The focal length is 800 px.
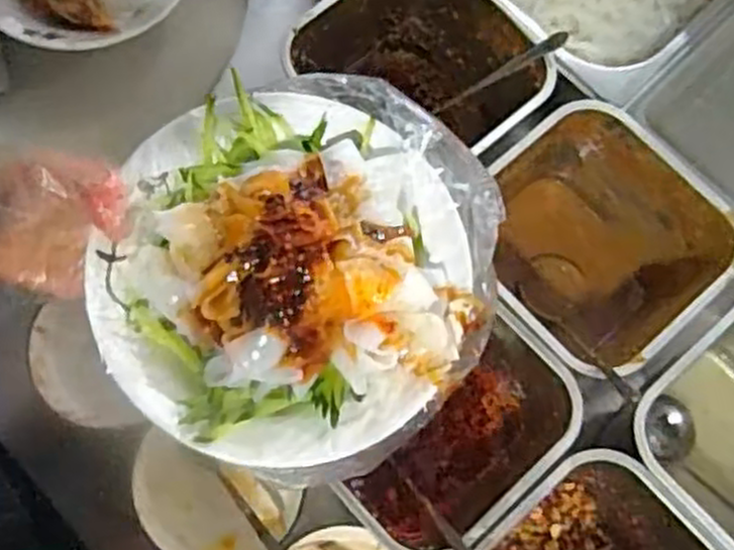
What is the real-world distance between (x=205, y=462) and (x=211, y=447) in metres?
0.201

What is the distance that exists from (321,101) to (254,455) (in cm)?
18.7

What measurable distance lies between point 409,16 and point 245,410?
15.88 inches

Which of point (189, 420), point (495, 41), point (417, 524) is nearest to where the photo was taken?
point (189, 420)

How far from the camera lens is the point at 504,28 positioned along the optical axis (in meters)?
0.623

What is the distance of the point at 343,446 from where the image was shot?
15.01 inches

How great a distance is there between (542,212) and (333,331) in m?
0.331

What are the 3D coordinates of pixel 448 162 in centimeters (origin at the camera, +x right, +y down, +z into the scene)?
(4.1, -5.8, 42.5)

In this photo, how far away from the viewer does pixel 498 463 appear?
0.582 metres

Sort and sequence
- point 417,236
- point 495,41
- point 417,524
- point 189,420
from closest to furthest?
1. point 189,420
2. point 417,236
3. point 417,524
4. point 495,41

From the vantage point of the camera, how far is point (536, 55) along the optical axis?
586 mm

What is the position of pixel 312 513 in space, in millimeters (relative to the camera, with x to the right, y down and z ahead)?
(-38, 160, 539)

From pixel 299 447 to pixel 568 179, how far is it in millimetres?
388

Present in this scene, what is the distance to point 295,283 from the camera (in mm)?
359

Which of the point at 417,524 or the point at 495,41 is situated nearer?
the point at 417,524

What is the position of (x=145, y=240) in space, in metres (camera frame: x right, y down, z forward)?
(-0.111, -0.017, 0.392)

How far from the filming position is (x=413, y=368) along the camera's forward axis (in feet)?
1.312

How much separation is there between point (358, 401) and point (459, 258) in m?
0.089

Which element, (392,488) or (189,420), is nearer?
(189,420)

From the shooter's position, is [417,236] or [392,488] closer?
[417,236]

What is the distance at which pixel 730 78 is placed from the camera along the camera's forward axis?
0.829 m

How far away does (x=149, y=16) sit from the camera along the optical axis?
0.618m

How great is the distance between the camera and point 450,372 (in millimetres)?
398
